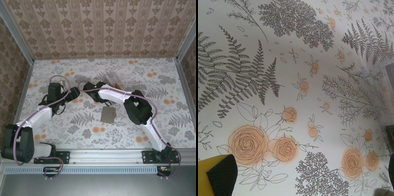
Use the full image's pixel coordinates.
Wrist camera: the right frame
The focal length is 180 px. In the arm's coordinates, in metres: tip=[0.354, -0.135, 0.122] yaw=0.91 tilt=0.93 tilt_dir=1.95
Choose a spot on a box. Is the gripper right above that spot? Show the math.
Box: at (376, 74)
Going straight down, the gripper lands at: (252, 158)
Gap right in the image ≈ 0.213 m
Gap up in the image ≈ 0.143 m
Image right, in the arm's axes = (cos(yaw), sin(yaw)) = (cos(0.91), sin(0.91)) = (0.614, 0.790)
Image up, in the arm's axes = (-sin(yaw), cos(yaw)) = (-0.790, 0.614)
Move = gap right × image right + gap up × image up = 0.213 × (0.614, 0.790) + 0.143 × (-0.790, 0.614) = (0.018, 0.256) m
Goal = tip + move = (0.354, -0.135) + (0.018, 0.256) = (0.372, 0.121) m
Length of the move = √(0.018² + 0.256²) = 0.257 m
Lined up (within 0.02 m)? 0.257 ≥ 0.02, so no
